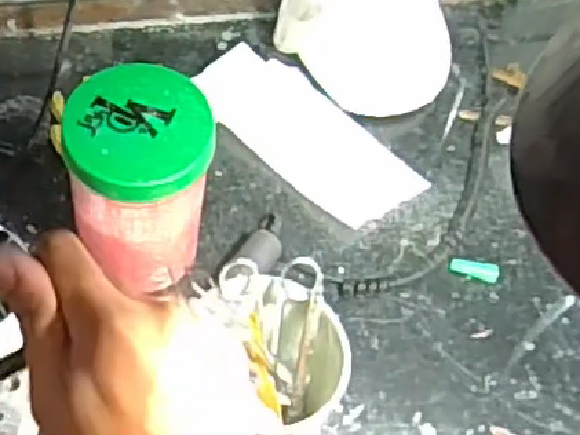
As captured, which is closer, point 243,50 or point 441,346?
point 441,346

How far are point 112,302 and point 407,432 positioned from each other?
13.87 inches

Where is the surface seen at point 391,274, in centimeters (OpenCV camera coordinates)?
(7.3, 4.3, 67.7)

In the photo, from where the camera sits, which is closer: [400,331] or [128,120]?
[128,120]

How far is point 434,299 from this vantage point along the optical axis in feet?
2.210

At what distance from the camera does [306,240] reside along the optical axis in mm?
684

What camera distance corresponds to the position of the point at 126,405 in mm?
309

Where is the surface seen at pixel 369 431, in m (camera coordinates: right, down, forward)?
(0.051, 0.147, 0.613)

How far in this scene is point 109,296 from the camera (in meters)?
0.318

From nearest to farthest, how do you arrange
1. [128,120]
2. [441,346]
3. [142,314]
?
[142,314], [128,120], [441,346]

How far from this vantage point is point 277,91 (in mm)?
751

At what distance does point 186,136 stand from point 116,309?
0.225 m

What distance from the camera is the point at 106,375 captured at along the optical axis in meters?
0.309

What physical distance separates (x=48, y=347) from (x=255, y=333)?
24.2cm

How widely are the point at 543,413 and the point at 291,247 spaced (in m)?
0.208

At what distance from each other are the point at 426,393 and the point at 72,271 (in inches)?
14.69

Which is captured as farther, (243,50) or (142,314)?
(243,50)

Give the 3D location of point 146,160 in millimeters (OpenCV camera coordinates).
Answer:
(-87, -35, 514)

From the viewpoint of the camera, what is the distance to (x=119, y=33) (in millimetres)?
768

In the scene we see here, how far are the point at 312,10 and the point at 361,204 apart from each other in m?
0.167

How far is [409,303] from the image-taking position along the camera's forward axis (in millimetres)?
669

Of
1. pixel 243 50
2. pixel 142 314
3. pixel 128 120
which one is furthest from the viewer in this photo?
pixel 243 50

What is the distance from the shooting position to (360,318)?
65.8 centimetres
